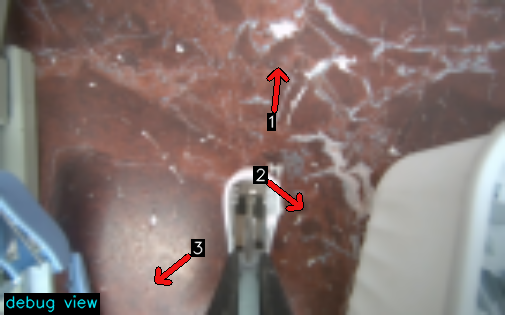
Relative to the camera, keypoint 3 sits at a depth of 0.11 metres.
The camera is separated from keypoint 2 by 0.12 metres.
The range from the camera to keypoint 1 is 0.13 metres.
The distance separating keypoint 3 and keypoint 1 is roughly 0.16 metres.
